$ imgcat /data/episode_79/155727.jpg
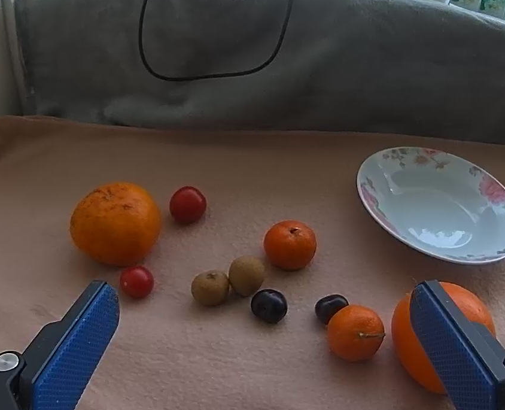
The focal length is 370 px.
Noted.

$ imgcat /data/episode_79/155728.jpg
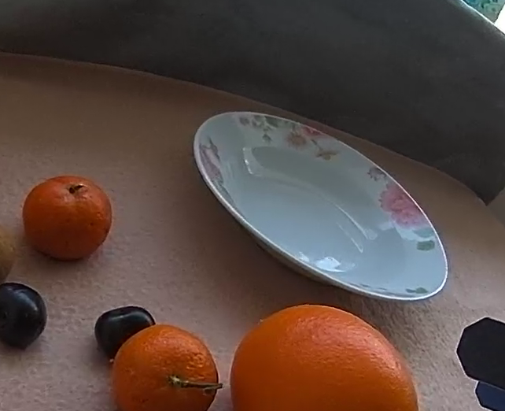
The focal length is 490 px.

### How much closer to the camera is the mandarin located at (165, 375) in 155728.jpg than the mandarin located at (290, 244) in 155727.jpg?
130 mm

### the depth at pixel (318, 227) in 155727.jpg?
327 mm

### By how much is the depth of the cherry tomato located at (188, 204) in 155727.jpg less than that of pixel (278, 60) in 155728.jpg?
71 mm

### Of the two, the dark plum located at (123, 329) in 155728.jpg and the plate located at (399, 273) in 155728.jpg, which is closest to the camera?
the dark plum

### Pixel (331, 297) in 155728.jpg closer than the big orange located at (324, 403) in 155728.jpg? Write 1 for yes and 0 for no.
0

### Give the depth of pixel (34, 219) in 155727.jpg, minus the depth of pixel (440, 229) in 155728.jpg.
-104 mm

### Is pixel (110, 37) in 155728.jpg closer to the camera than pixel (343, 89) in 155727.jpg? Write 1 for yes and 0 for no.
1

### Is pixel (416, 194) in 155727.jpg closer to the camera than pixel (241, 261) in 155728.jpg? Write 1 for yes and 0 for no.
0

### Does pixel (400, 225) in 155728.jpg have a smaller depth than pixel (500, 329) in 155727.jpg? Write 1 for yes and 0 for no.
0

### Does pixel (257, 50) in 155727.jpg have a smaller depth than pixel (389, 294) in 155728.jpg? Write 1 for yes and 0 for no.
0

